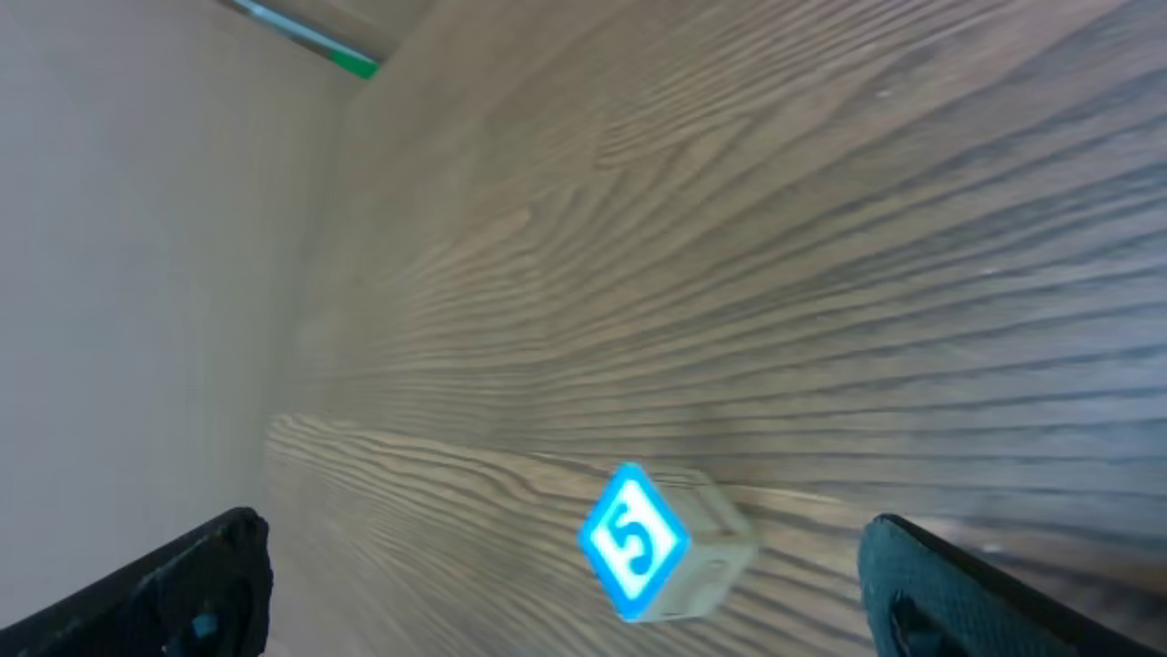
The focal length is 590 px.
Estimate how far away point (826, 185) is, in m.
0.17
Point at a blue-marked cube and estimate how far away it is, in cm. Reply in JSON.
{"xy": [666, 535], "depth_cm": 14.5}
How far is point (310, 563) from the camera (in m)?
0.43
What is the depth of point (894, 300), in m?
0.14
